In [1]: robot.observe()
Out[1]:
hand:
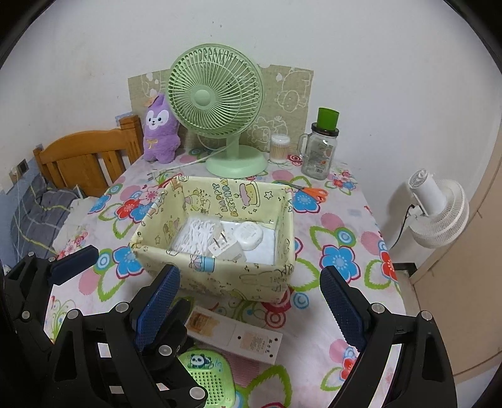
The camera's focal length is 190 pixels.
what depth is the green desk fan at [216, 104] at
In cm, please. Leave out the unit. 32.2
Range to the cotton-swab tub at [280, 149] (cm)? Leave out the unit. 52.0
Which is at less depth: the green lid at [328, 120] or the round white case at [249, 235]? round white case
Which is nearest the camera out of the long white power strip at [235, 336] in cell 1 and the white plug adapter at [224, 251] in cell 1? long white power strip
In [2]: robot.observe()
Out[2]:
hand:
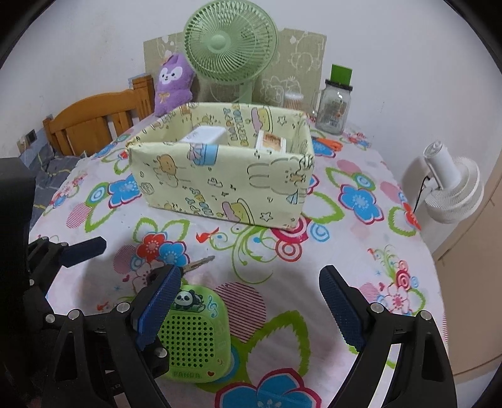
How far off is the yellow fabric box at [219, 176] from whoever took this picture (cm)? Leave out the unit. 17.4
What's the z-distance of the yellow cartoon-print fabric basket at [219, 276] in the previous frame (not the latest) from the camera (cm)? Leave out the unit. 20.5
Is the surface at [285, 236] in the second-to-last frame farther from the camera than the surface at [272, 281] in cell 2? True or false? true
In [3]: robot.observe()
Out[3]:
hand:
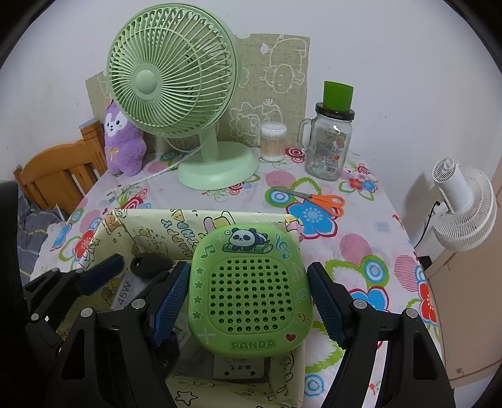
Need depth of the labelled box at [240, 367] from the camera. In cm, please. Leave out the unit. 13.2
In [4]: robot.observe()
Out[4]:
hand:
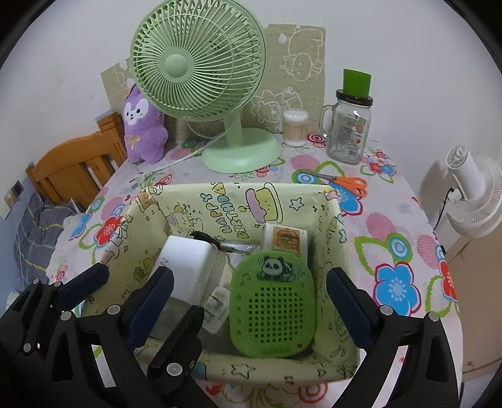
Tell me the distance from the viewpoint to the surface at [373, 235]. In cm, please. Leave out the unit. 23.1
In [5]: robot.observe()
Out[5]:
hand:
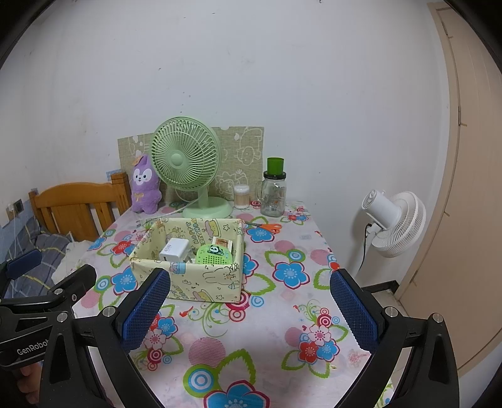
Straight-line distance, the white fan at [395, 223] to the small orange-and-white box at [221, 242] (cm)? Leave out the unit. 65.1
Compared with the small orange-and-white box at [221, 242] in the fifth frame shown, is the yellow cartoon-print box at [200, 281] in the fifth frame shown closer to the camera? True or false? true
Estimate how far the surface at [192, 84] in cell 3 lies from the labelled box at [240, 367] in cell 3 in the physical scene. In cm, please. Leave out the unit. 29.8
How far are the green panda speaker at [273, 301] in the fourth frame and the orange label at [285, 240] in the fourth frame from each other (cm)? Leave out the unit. 6.0
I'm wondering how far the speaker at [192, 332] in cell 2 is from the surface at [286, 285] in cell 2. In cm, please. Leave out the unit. 9.9
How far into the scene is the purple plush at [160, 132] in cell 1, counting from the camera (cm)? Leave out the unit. 48.6
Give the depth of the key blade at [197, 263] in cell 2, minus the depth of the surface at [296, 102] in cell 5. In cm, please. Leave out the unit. -40.4
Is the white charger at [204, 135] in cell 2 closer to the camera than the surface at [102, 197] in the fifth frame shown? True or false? true
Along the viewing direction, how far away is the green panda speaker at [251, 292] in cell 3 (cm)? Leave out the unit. 10.6
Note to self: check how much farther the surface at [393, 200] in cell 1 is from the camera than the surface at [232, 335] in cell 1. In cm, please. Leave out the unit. 46.3
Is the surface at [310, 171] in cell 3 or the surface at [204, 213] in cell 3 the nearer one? surface at [204, 213] in cell 3
